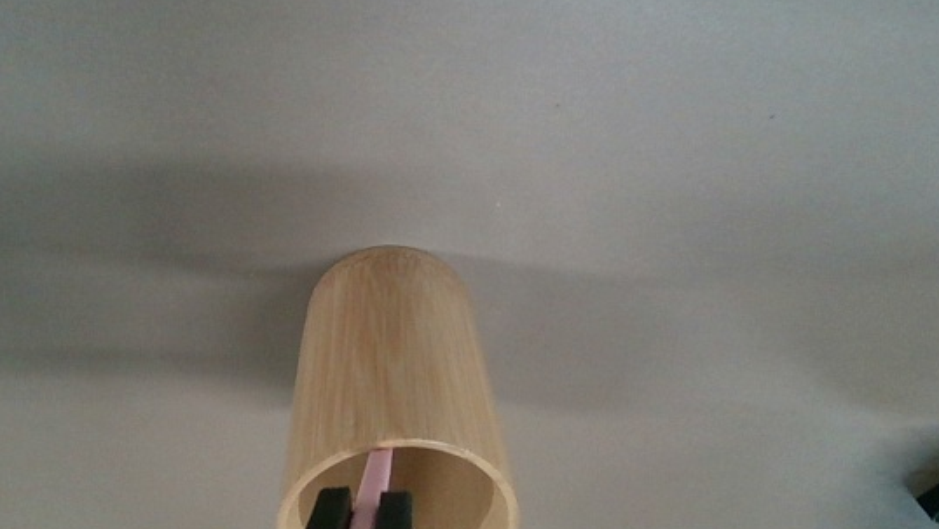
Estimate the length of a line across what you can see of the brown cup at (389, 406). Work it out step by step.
Physical size ≈ 7.5 cm
Endpoints: (293, 393), (497, 421)
Size in pixels = √((497 − 293)² + (421 − 393)²) = 206 px
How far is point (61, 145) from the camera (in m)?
0.274
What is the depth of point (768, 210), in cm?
29.7
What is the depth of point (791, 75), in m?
0.264
